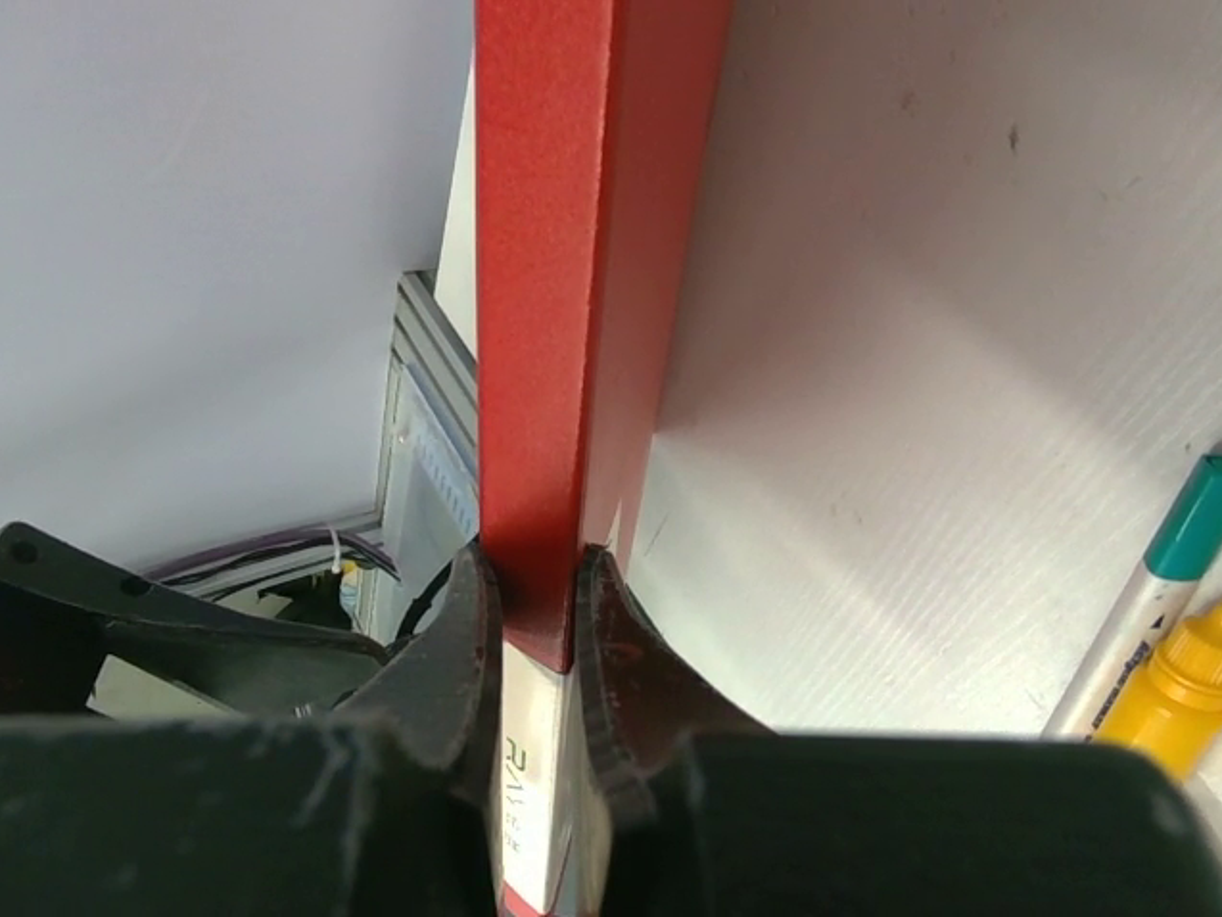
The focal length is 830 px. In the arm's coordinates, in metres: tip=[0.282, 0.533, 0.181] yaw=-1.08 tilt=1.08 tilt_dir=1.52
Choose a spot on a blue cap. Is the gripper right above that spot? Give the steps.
Blue cap: at (1221, 484)
Spot straight below the gripper: (1039, 407)
Gap right in the picture ≈ 0.047 m
Gap up in the picture ≈ -0.003 m
Picture right, in the arm's axes = (cos(yaw), sin(yaw)) = (cos(-1.08), sin(-1.08)) = (0.471, -0.882)
Picture up, in the arm's axes = (-sin(yaw), cos(yaw)) = (0.882, 0.471)
Move = gap right × picture right + gap up × picture up = 0.047 × (0.471, -0.882) + (-0.003) × (0.882, 0.471) = (0.019, -0.043) m
Target = tip + move = (0.282, 0.533) + (0.019, -0.043) = (0.301, 0.490) m
Distance to move = √(0.019² + (-0.043)²) = 0.047 m
Lined up (within 0.02 m)? 0.047 ≥ 0.02, so no
